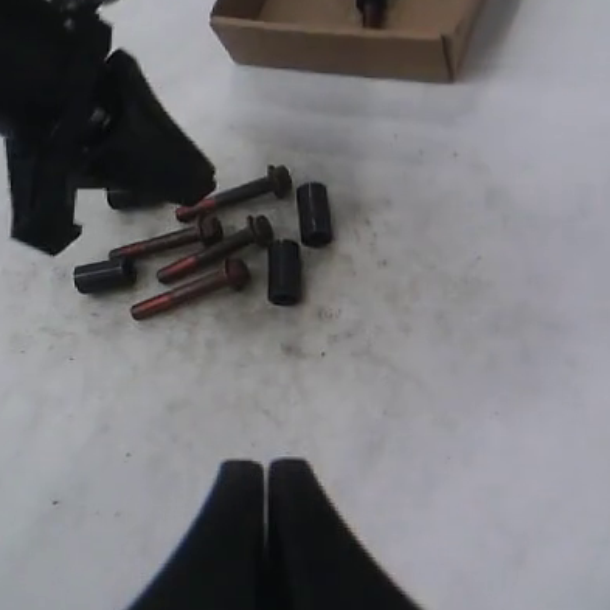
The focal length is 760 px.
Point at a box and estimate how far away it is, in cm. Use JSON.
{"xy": [326, 50], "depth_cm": 45.8}
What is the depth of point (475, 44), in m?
0.452
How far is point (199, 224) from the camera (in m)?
0.448
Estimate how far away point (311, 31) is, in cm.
44.7
